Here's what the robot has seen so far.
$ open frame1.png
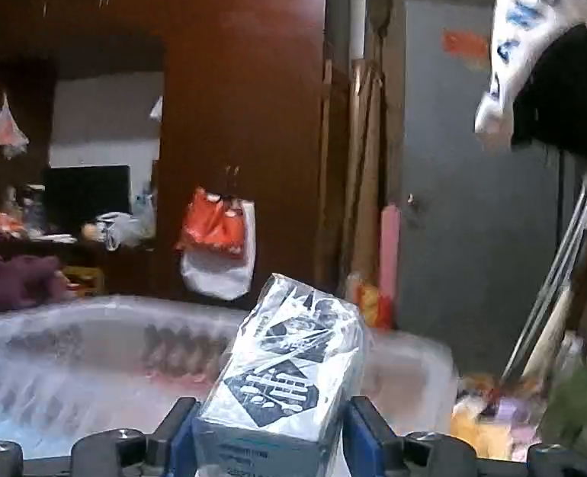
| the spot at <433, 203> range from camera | 2.59 m. |
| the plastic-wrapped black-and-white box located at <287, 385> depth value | 0.13 m. |
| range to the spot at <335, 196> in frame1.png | 2.56 m. |
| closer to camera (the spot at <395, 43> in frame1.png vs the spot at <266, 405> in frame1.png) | The spot at <266, 405> in frame1.png. |
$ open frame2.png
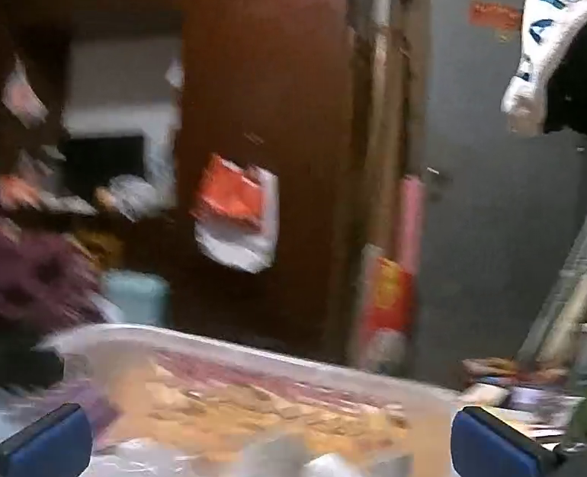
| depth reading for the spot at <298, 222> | 2.41 m. |
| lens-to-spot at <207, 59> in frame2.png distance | 2.47 m. |
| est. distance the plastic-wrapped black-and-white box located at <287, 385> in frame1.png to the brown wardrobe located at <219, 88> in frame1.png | 2.50 m. |
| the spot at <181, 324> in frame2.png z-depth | 2.60 m. |
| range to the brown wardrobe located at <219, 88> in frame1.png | 2.50 m. |
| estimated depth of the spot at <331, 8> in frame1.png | 2.47 m. |
